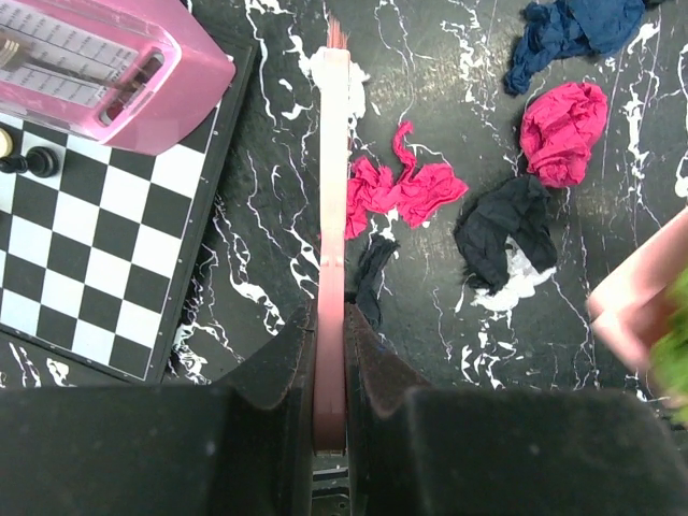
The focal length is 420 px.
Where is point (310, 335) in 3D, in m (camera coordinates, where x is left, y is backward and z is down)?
(0.007, -0.108, 0.019)

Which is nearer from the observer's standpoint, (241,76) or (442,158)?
(241,76)

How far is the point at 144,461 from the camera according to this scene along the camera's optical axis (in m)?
0.030

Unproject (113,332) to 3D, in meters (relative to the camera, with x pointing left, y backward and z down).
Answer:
(0.196, -0.368, 0.063)

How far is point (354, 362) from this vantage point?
0.091 meters

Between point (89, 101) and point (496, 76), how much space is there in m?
0.262

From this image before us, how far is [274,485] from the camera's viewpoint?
0.061 m

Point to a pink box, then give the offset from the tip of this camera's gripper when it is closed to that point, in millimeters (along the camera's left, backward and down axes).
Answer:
[97,63], offset (119, -62, -118)

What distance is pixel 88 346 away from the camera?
0.375 metres

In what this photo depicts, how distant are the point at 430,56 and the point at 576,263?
0.194 m

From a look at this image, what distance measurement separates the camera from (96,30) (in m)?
0.197

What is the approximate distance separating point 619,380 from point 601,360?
0.083 feet

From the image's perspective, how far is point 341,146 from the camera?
0.486 feet

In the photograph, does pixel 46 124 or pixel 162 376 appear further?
pixel 162 376

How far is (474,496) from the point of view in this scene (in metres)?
0.029

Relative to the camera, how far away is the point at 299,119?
1.047ft

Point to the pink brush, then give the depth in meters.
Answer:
[331, 215], 0.148 meters

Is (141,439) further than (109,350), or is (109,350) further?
(109,350)

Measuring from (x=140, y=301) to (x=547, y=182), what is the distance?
332 mm
